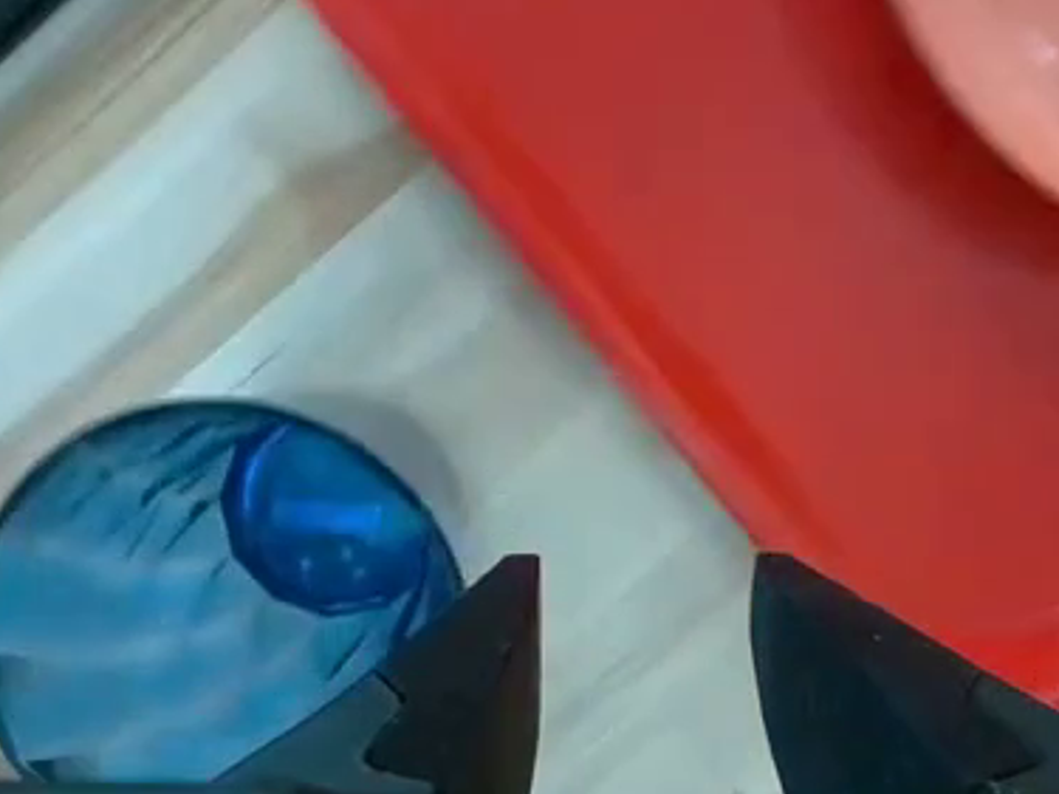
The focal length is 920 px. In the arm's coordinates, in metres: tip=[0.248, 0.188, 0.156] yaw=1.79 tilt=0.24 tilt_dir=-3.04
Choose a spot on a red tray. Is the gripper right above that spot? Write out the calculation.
Red tray: pixel (1049, 422)
Spot straight below the gripper: (596, 443)
Offset right in the picture: about 0.138 m
Offset up in the picture: about 0.005 m
Picture right, in the arm's axes = (cos(yaw), sin(yaw)) = (cos(1.79), sin(1.79)) = (-0.217, 0.976)
Picture up, in the arm's axes = (-sin(yaw), cos(yaw)) = (-0.976, -0.217)
Move = offset right * picture right + offset up * picture up = 0.138 * (-0.217, 0.976) + 0.005 * (-0.976, -0.217) = (-0.035, 0.134) m
New position = tip + move = (0.248, 0.188) + (-0.035, 0.134) = (0.213, 0.322) m
Length of the move = sqrt((-0.035)^2 + 0.134^2) = 0.138 m
Lined up (within 0.02 m)? 0.138 >= 0.02, so no
